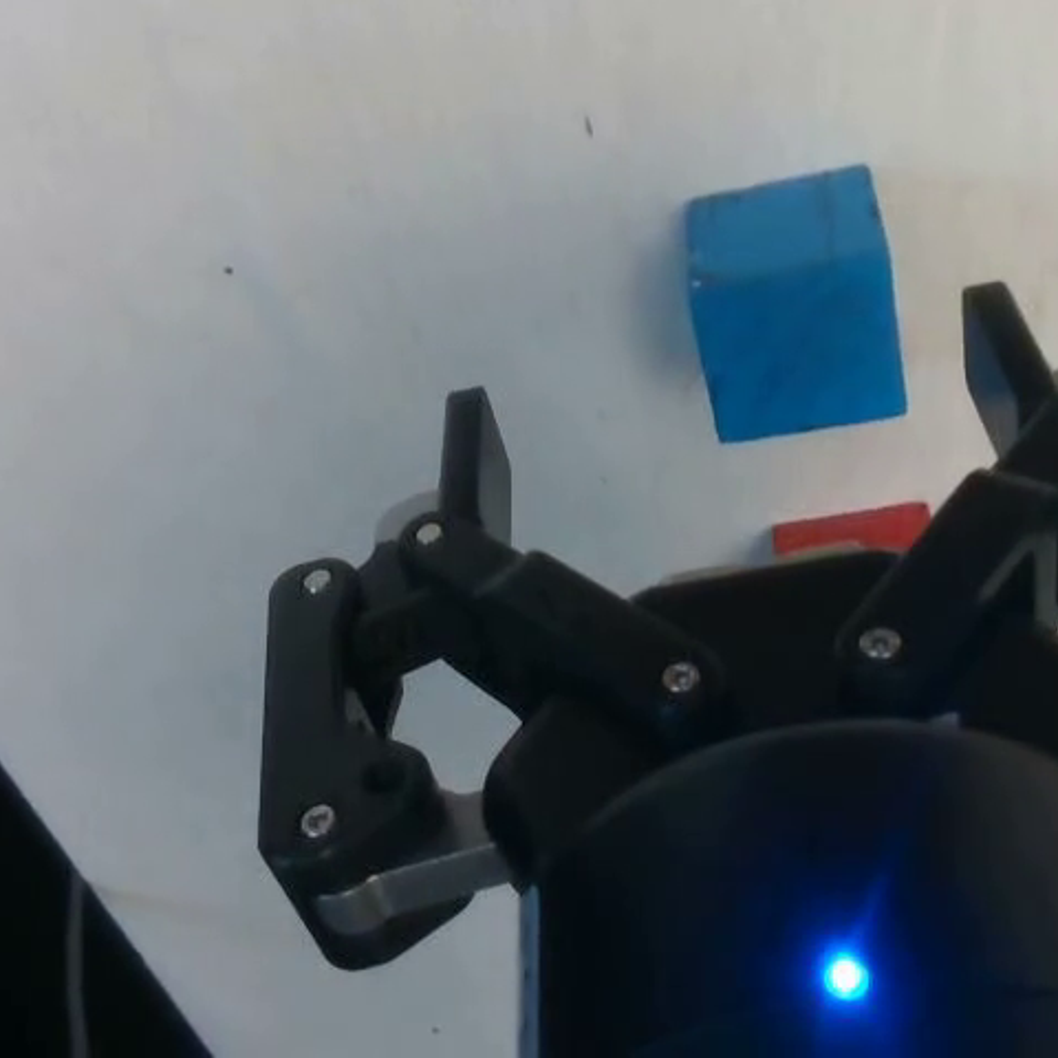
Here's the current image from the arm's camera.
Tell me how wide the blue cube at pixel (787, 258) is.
It's about 4.7 cm across.
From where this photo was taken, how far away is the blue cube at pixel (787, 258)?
I'd say 32.5 cm.
